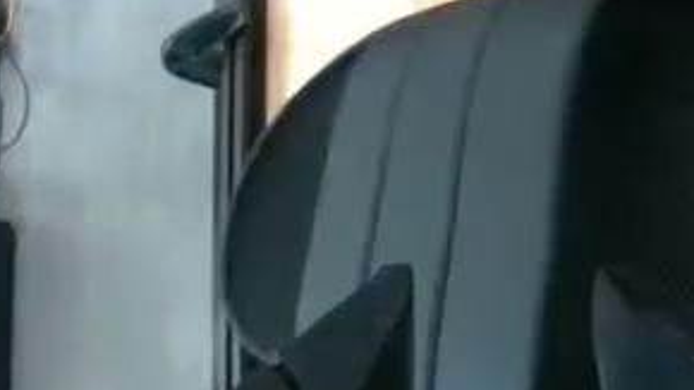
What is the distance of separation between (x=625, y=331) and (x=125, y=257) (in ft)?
6.703

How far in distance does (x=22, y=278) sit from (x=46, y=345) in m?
0.247

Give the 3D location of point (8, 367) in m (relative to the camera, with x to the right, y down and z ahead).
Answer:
(-0.941, 0.481, 2.309)

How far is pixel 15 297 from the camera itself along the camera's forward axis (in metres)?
2.399

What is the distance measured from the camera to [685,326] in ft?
0.265

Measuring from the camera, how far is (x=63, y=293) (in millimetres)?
2226

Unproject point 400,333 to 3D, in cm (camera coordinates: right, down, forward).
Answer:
(0.6, 1.6, 8.8)

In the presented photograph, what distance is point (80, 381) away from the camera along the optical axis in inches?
83.70

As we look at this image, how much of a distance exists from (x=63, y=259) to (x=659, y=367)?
2316 millimetres

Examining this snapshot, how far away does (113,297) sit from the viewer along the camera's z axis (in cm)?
205.6

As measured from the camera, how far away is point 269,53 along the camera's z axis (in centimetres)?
47.5

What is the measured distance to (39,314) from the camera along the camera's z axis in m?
2.303

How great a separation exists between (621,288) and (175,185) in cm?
188.5

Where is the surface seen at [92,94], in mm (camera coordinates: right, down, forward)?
(-696, -280, 2221)

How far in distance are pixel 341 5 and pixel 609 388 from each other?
0.368 meters

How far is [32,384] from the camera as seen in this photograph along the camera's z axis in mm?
2283

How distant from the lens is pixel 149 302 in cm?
195.3
